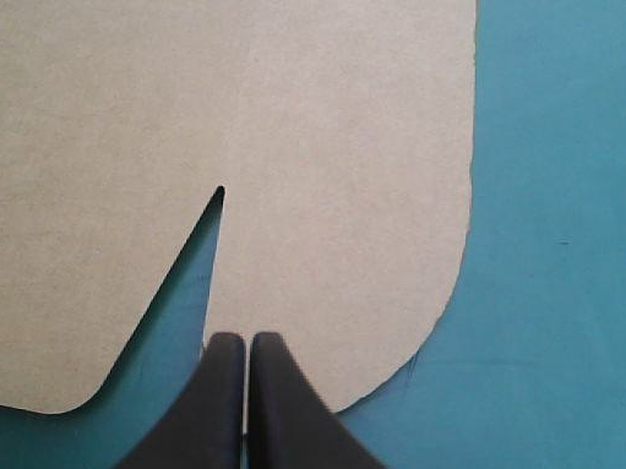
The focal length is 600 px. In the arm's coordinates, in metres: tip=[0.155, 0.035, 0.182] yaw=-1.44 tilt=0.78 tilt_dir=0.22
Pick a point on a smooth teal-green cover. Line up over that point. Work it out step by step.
Smooth teal-green cover: at (505, 421)
Where the gripper would land: (266, 421)
Offset right in the image ≈ 0.082 m
Offset up in the image ≈ 0.000 m
Image right, in the arm's axes = (cos(yaw), sin(yaw)) = (cos(-1.44), sin(-1.44)) = (0.130, -0.991)
Image up, in the arm's axes = (-sin(yaw), cos(yaw)) = (0.991, 0.130)
Move = offset right * image right + offset up * image up = 0.082 * (0.130, -0.991) + 0.000 * (0.991, 0.130) = (0.011, -0.081) m
Target = tip + move = (0.155, 0.035) + (0.011, -0.081) = (0.166, -0.046) m
Distance to move = sqrt(0.011^2 + (-0.081)^2) = 0.082 m
Lined up already (within 0.02 m)? 0.082 >= 0.02, so no
